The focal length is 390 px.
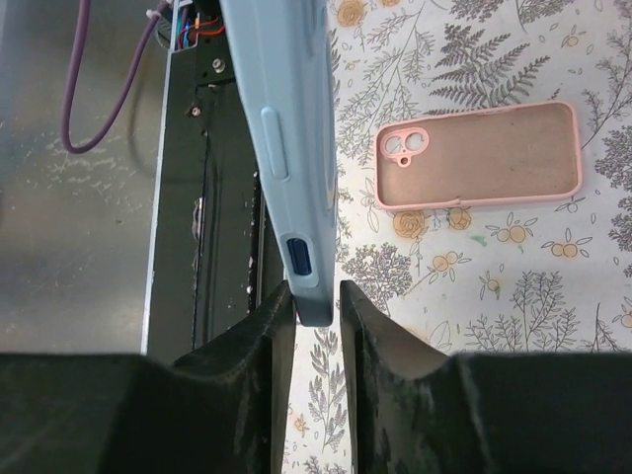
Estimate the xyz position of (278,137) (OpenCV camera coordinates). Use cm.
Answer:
(-0.8, -2.1, 7.7)

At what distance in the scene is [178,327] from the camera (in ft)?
1.280

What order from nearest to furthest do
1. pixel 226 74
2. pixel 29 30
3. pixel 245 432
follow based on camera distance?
1. pixel 245 432
2. pixel 226 74
3. pixel 29 30

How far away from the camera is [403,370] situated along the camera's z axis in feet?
0.218

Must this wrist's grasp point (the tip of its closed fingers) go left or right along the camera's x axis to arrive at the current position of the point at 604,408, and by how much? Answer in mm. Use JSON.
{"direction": "right", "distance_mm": 25}

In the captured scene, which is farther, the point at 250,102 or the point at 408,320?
the point at 408,320

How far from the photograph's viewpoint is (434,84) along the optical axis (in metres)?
0.332

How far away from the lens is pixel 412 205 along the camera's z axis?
31.1 centimetres

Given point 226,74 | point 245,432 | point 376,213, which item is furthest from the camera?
point 226,74

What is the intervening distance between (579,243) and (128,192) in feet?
1.453

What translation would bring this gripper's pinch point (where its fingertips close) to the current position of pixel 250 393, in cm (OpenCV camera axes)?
(-0.9, 0.5, -8.7)

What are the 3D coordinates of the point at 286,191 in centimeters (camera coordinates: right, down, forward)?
(-0.8, -1.1, 8.9)

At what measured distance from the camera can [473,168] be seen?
30.7 cm

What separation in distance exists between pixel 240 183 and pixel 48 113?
0.335 meters

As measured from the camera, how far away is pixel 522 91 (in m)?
0.305

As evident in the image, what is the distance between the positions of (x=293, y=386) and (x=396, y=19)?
1.135ft

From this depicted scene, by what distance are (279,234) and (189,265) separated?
320mm

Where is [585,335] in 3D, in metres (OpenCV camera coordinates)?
(0.186, 0.066, 0.268)

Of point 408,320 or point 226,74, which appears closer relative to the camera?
point 408,320

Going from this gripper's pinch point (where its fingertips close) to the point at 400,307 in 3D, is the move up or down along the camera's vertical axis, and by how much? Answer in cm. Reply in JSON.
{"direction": "down", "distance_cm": 3.5}

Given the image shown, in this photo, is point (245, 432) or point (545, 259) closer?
point (245, 432)

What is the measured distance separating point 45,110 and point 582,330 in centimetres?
65.8

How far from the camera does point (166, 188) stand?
0.421 m

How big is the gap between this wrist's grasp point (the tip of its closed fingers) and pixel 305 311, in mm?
15

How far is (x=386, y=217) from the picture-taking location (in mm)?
332

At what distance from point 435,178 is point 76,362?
0.311m

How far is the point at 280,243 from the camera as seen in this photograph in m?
0.105
